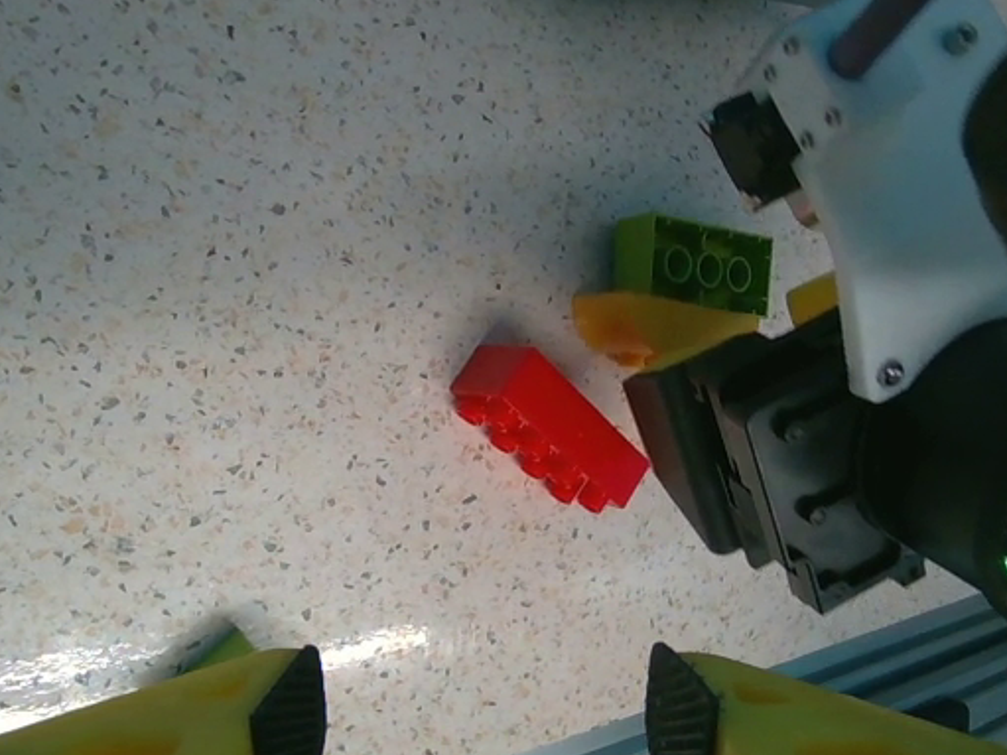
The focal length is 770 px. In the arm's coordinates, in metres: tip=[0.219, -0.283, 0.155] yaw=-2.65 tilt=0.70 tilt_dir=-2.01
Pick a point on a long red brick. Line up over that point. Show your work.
Long red brick: at (546, 426)
Where the gripper would land: (202, 498)
Gap right in the image ≈ 0.095 m
Gap up in the image ≈ 0.018 m
Image right, in the arm's axes = (cos(yaw), sin(yaw)) = (cos(-2.65), sin(-2.65)) = (-0.882, -0.472)
Image up, in the arm's axes = (-sin(yaw), cos(yaw)) = (0.472, -0.882)
Move = gap right · image right + gap up · image up = 0.095 · (-0.882, -0.472) + 0.018 · (0.472, -0.882) = (-0.075, -0.061) m
New position = tip + move = (0.219, -0.283) + (-0.075, -0.061) = (0.144, -0.344) m
Length of the move = √((-0.075)² + (-0.061)²) = 0.097 m
Lined up already (within 0.02 m)? 0.097 ≥ 0.02, so no
